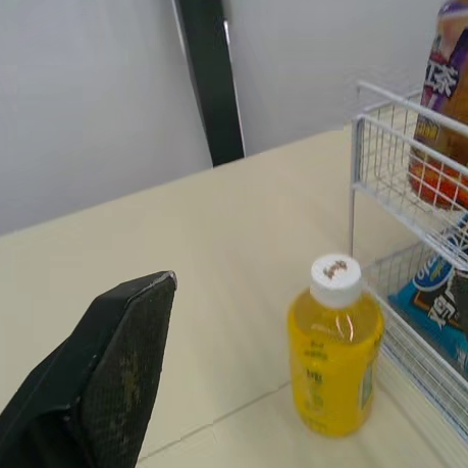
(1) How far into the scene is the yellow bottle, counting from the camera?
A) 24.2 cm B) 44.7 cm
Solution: A
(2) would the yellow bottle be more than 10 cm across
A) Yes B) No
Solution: B
